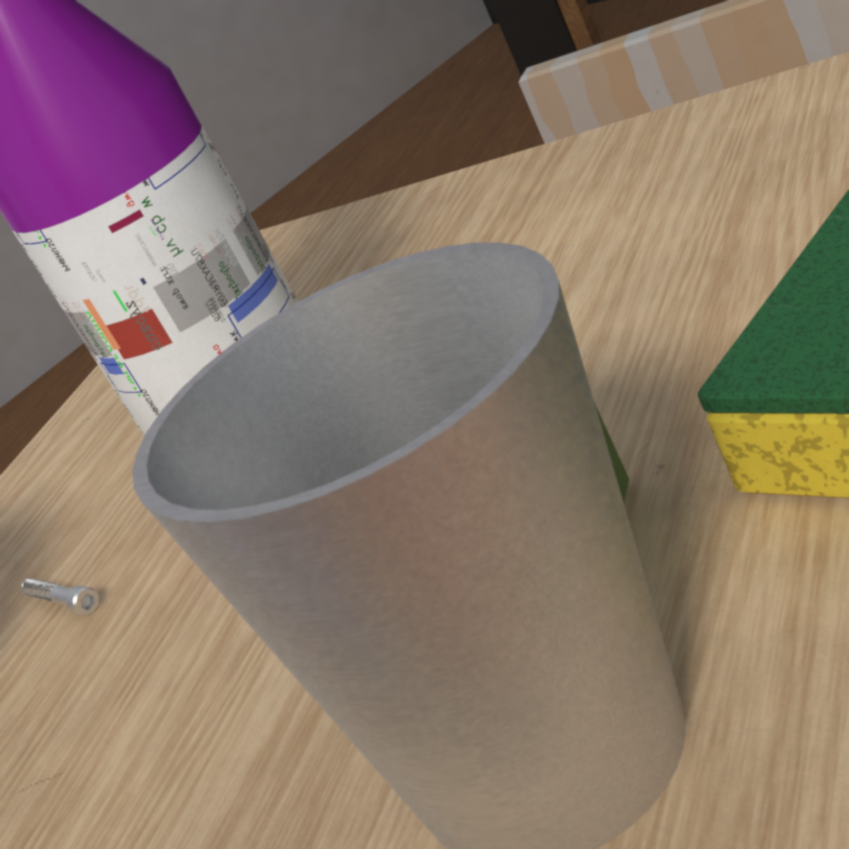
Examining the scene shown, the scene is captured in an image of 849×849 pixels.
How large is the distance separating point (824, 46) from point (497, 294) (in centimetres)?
125.3

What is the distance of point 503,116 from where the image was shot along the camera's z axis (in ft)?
10.78

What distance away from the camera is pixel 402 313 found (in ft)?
0.95

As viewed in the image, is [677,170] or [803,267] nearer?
[803,267]

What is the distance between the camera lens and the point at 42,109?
380 mm

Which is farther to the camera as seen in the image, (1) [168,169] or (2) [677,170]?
(2) [677,170]

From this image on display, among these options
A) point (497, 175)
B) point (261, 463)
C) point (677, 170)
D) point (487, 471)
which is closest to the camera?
point (487, 471)

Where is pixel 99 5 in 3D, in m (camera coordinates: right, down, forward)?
(-0.747, -0.964, 3.217)

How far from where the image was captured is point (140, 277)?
39.9cm

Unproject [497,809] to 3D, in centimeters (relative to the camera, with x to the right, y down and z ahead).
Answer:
(1.4, 7.3, 26.4)

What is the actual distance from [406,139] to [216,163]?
3122 mm

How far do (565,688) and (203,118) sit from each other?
10.883ft

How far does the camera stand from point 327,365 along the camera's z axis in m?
0.29

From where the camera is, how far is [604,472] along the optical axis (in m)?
0.25

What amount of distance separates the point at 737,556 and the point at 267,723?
0.12 metres

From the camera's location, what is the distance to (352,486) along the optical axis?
0.22m

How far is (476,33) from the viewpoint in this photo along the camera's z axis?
13.153 ft
